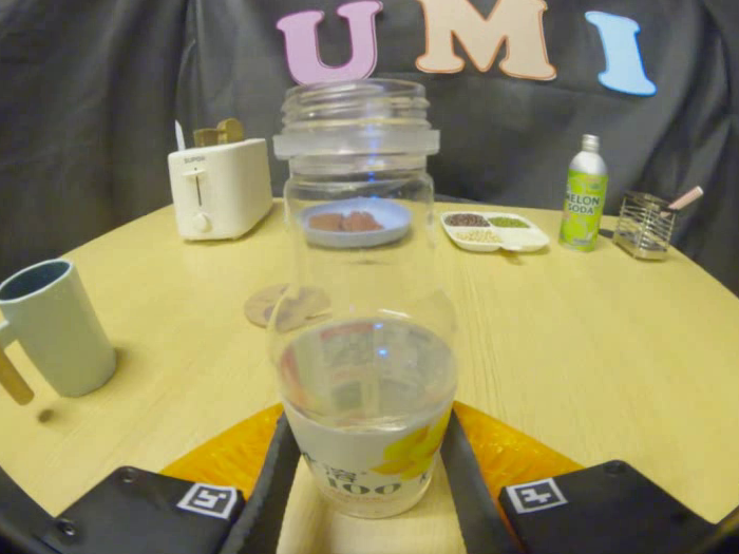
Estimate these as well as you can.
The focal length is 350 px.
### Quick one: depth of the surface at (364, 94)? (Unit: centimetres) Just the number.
7.1

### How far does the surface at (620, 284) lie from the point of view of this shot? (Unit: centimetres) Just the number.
34.8

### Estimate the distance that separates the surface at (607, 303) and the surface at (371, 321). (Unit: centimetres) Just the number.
33.9

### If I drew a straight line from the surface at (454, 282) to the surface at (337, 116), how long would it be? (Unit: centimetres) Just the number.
31.7

